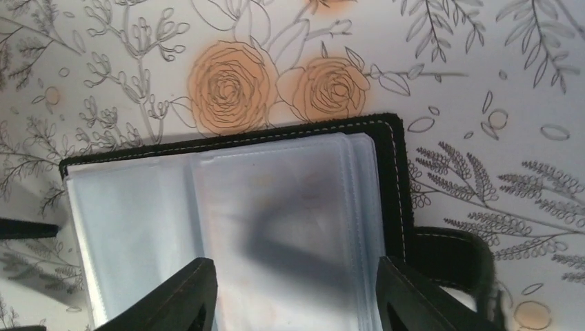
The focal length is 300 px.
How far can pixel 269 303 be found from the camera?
0.395ft

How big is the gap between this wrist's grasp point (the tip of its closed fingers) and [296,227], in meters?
0.020

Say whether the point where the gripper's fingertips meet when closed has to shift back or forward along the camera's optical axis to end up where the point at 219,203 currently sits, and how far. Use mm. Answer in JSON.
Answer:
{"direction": "forward", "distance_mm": 24}

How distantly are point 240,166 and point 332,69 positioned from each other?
0.165 ft

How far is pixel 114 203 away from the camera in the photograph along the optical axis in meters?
0.130

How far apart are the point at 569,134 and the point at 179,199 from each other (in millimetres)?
138

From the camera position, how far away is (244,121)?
11.9 centimetres

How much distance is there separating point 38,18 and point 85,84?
41mm

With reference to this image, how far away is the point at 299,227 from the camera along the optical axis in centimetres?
11.2

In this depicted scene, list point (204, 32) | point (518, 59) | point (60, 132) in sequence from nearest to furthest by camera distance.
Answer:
point (518, 59)
point (204, 32)
point (60, 132)

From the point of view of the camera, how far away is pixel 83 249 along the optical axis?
0.461ft

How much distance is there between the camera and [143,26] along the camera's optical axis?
0.416ft

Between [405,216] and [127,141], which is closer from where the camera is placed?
[405,216]

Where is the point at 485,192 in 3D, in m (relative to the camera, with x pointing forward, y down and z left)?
(0.099, 0.008, -0.065)

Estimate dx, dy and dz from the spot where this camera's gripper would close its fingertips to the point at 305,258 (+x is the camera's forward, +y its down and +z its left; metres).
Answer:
(0.017, 0.001, -0.003)

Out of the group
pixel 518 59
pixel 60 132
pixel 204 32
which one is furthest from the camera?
pixel 60 132

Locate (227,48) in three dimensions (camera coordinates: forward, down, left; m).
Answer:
(0.118, -0.048, 0.026)

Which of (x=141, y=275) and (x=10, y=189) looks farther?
(x=10, y=189)

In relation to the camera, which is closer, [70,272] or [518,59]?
[518,59]

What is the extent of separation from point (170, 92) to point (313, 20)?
0.220 feet

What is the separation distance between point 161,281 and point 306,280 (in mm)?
66

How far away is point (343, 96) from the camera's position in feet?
0.355

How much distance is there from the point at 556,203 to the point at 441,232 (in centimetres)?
3.5

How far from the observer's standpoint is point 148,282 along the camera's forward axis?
13.2 centimetres

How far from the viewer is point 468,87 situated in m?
0.097

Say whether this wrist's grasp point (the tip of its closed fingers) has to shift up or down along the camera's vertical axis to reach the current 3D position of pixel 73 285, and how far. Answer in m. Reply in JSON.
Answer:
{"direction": "down", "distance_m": 0.028}

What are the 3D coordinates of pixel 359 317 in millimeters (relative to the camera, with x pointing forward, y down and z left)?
(110, 56, -24)
